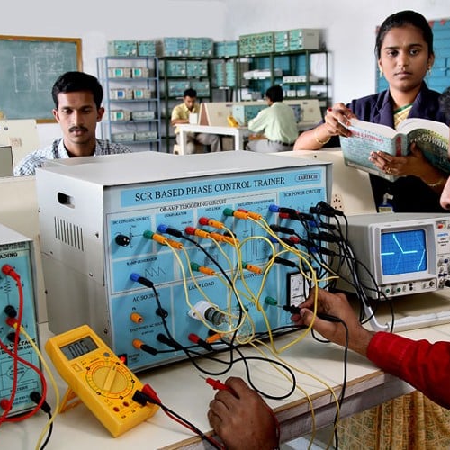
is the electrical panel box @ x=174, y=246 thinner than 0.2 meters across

no

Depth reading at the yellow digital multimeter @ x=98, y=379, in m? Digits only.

1.55

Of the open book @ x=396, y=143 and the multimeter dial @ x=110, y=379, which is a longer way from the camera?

open book

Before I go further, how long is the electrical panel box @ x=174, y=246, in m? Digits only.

0.53

